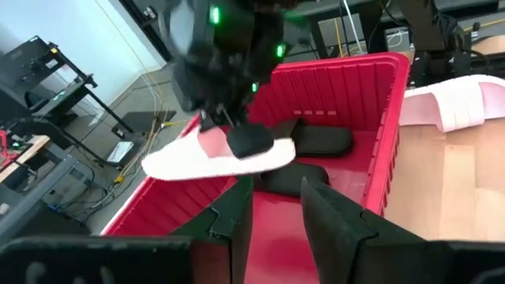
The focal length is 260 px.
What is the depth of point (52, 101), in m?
2.72
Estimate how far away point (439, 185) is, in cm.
47.8
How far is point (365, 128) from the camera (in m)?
0.64
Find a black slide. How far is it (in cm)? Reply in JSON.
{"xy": [279, 181], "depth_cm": 61.4}
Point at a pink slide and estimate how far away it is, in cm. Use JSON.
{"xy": [453, 103], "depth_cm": 50.4}
